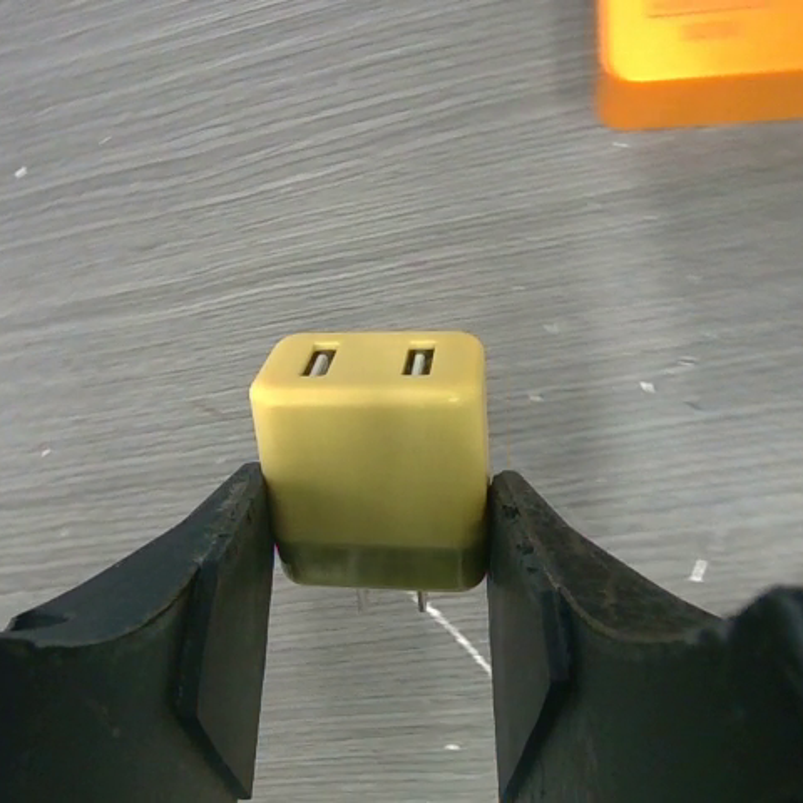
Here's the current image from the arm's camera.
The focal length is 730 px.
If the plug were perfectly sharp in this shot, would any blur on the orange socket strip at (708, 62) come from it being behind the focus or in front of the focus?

Behind the focus.

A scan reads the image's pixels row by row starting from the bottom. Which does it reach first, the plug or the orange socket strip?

The plug.

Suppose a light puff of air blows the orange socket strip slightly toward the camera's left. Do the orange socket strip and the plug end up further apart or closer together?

Closer together.

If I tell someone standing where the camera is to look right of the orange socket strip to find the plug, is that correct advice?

No.

